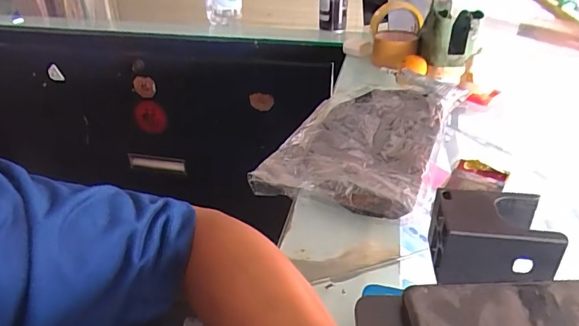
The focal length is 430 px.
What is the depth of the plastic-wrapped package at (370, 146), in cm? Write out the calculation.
Endpoints: (249, 183), (465, 92)
Physical size: about 29.1 cm
Size in pixels = sqrt((465 - 249)^2 + (183 - 92)^2) = 234 px
Depth = focal length * physical size / size in pixels = 430 * 29.1 / 234 = 53.5 cm
